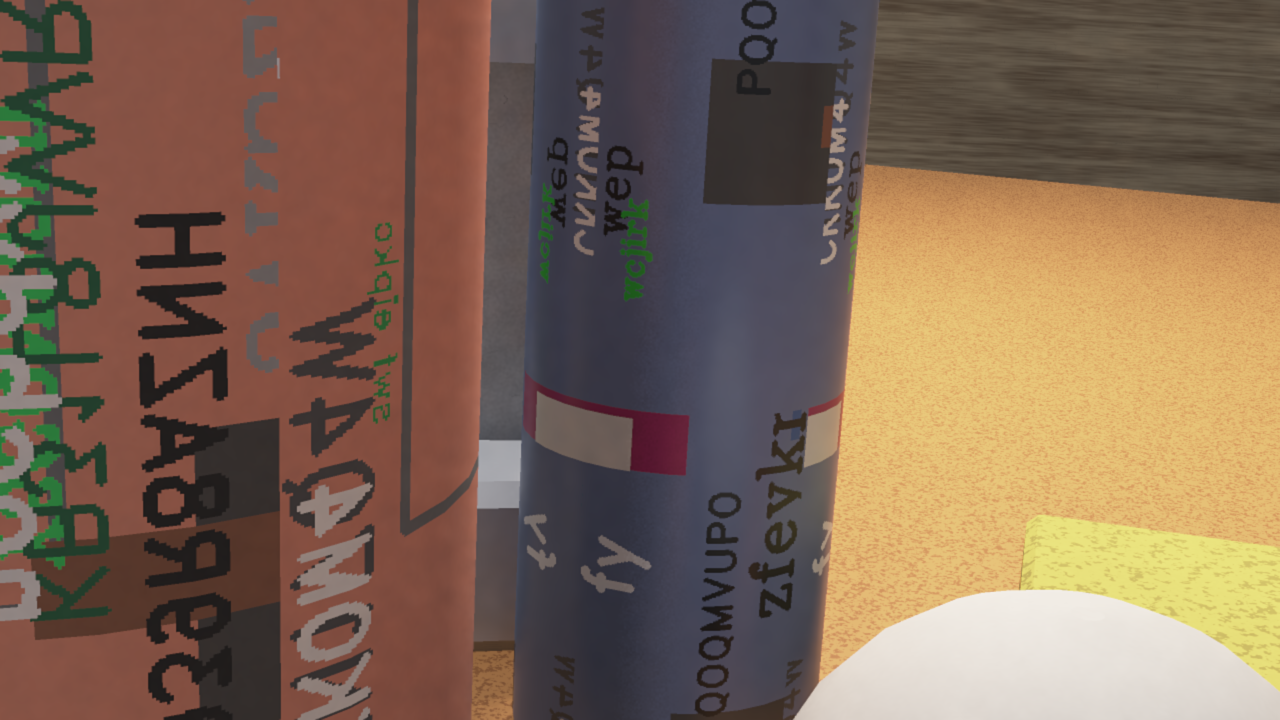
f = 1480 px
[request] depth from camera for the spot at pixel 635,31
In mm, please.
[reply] 208
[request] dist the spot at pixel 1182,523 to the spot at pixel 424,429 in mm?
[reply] 297
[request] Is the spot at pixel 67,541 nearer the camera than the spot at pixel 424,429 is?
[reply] yes
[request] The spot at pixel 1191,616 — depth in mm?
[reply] 245
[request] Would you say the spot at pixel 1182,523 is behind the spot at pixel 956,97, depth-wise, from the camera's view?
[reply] no
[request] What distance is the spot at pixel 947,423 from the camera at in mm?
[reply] 470
